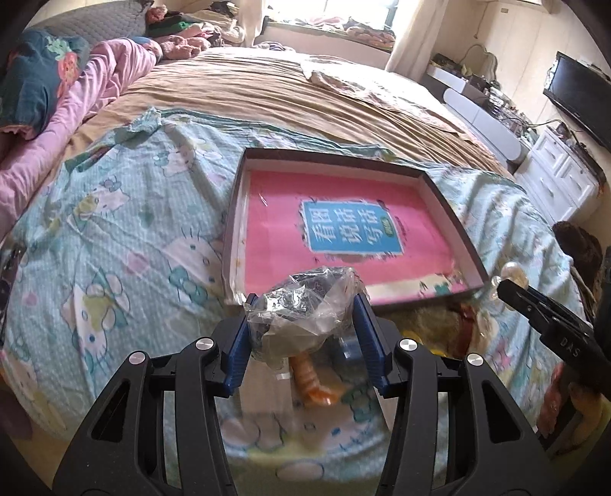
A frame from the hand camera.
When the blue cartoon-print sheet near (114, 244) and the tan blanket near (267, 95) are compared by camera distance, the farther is the tan blanket.
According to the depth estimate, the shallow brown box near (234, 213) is 9 in from the camera.
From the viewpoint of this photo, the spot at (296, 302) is 4 in away.
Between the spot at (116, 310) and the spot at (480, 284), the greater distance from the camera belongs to the spot at (480, 284).
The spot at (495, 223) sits 14 in from the camera.
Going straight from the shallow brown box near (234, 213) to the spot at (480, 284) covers 12 in.
